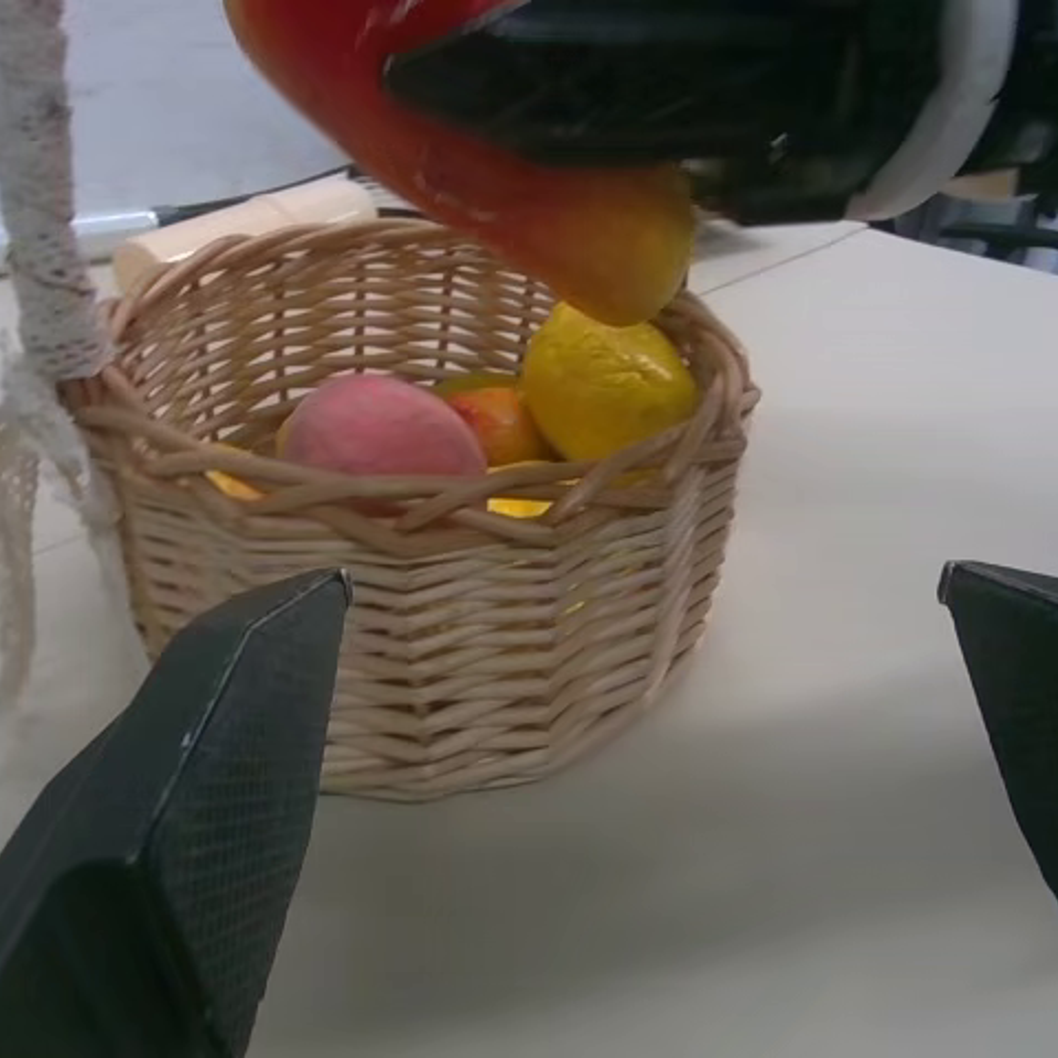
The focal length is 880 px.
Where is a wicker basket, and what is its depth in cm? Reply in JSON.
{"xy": [512, 640], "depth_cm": 20.6}
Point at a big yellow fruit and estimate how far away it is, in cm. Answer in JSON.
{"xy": [605, 386], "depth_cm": 28.4}
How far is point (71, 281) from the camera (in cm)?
18.1
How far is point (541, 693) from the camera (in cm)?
21.8
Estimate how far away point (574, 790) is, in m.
0.24
